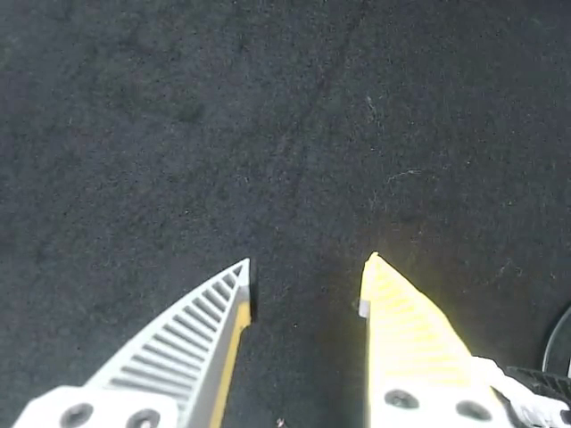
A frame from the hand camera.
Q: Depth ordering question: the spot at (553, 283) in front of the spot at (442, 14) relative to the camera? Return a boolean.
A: true
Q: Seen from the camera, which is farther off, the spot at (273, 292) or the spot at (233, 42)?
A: the spot at (233, 42)
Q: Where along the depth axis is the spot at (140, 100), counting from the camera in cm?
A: 21.3 centimetres
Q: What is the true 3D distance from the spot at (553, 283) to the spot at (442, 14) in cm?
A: 17.0 centimetres
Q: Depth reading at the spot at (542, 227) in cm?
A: 22.0 centimetres
